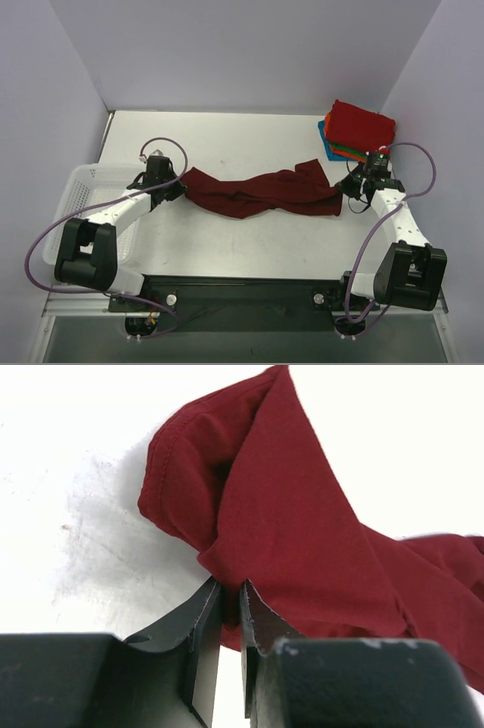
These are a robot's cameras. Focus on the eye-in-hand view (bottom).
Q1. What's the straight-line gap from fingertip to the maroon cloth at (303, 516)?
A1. around 3.3 inches

